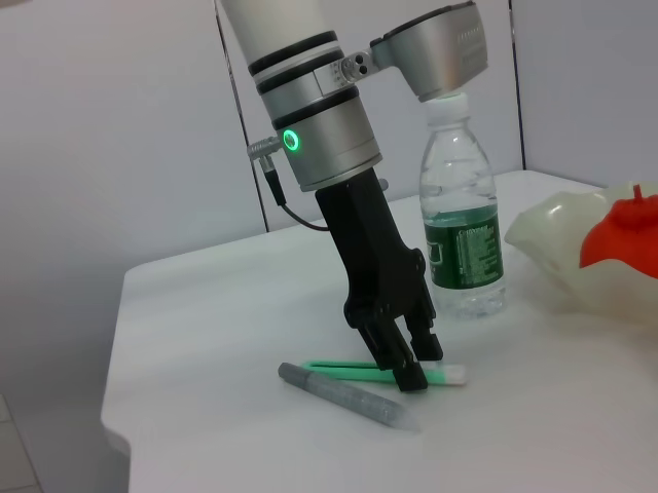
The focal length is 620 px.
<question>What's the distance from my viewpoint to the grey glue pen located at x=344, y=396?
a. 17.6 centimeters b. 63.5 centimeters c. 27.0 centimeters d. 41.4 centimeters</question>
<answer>d. 41.4 centimeters</answer>
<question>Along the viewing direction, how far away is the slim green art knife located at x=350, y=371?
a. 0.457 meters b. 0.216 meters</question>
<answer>a. 0.457 meters</answer>
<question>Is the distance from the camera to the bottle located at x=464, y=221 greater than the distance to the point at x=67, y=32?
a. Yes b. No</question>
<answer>b. No</answer>
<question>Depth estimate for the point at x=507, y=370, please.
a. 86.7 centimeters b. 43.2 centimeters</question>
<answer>b. 43.2 centimeters</answer>
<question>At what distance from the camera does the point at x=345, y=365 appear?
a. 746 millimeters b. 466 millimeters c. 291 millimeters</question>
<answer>b. 466 millimeters</answer>
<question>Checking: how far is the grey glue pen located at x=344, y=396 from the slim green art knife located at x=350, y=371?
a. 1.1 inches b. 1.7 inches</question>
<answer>b. 1.7 inches</answer>
